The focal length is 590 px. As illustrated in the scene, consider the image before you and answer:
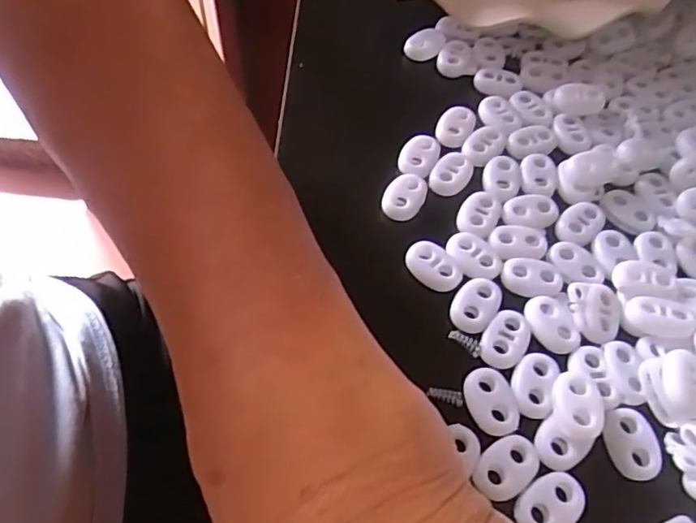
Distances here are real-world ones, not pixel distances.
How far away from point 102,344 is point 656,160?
0.294 metres

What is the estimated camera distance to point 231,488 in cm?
11.8

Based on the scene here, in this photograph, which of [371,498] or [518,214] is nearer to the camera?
[371,498]

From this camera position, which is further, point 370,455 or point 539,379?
point 539,379

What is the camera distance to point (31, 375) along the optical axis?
27.2 centimetres

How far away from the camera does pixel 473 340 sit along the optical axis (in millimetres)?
207

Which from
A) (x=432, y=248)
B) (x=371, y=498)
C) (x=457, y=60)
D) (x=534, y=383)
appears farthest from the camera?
(x=457, y=60)

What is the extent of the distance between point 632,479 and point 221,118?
0.547ft

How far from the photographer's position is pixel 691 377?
0.618 ft

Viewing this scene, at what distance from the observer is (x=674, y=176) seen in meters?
0.246

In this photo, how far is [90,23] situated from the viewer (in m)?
0.177

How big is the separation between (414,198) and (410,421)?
121 mm

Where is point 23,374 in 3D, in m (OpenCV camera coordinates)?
(-0.146, 0.051, 0.266)

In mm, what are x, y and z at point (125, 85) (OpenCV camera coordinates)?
(-66, -52, 173)

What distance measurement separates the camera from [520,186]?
24.5cm

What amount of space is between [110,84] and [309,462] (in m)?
0.125

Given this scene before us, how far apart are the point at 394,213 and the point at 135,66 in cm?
10.8

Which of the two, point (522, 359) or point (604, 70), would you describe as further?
point (604, 70)

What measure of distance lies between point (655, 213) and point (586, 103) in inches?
2.39

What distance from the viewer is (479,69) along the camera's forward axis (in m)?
0.279

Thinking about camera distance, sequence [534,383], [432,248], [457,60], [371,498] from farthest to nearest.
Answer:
[457,60], [432,248], [534,383], [371,498]

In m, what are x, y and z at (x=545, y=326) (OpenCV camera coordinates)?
(0.070, 0.023, 0.209)

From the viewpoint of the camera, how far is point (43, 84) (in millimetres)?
185
